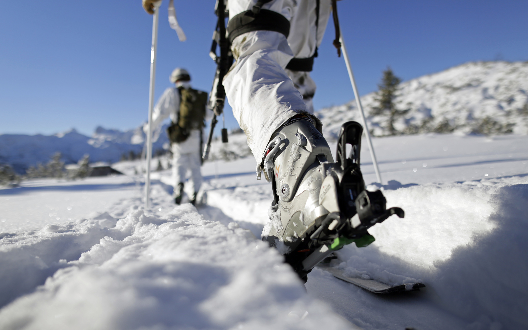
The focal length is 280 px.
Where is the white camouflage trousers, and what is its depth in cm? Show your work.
Location: (187, 161)
Edge pixels: (174, 196), (191, 130)
Size in pixels = √((191 - 174)² + (196 - 130)²) = 68 px
True size ≈ 64.8 cm
Depth = focal length · true size / size in pixels = 280 · 64.8 / 68 = 266.8 cm
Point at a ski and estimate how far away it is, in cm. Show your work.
Location: (371, 283)
Edge pixels: (316, 266), (423, 287)
Size in pixels = √((423 - 316)² + (287 - 266)²) = 109 px
True size ≈ 27.5 cm
Depth = focal length · true size / size in pixels = 280 · 27.5 / 109 = 70.6 cm
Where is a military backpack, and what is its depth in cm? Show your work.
Location: (188, 114)
Edge pixels: (176, 142), (198, 90)
Size in pixels = √((198 - 176)² + (142 - 90)²) = 56 px
True size ≈ 52.9 cm
Depth = focal length · true size / size in pixels = 280 · 52.9 / 56 = 264.5 cm
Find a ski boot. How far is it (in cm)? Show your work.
Location: (317, 194)
Edge pixels: (308, 118), (325, 257)
Size in pixels = √((325 - 308)² + (257 - 118)²) = 140 px
True size ≈ 28.6 cm
Depth = focal length · true size / size in pixels = 280 · 28.6 / 140 = 57.2 cm
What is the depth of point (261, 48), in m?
0.808
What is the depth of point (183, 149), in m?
2.586
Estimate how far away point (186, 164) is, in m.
2.622
